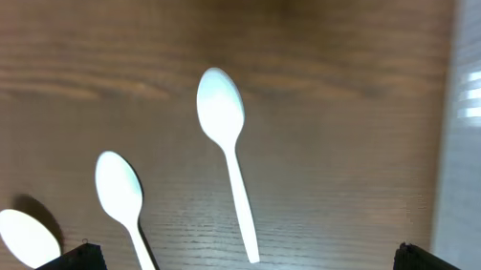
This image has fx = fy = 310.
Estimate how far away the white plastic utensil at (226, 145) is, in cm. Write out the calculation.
Actual span ~ 14.4 cm
Opposite edges: (213, 67), (241, 233)
Span in pixels = sqrt((241 - 213)**2 + (233 - 67)**2) = 168 px
Depth = focal length * actual span / span in pixels = 310 * 14.4 / 168 = 26.6 cm
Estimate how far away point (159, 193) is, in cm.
27.0
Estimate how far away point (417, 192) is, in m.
0.265
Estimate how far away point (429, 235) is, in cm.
26.8
